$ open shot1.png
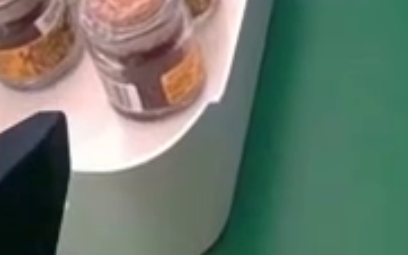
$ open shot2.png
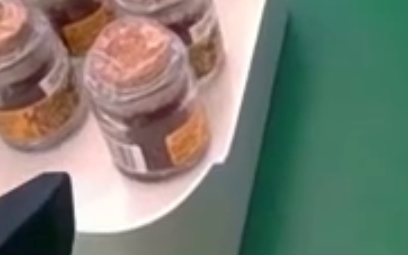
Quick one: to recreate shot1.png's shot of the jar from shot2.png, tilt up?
No.
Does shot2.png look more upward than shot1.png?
Yes.
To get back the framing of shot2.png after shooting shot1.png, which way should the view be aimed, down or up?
Up.
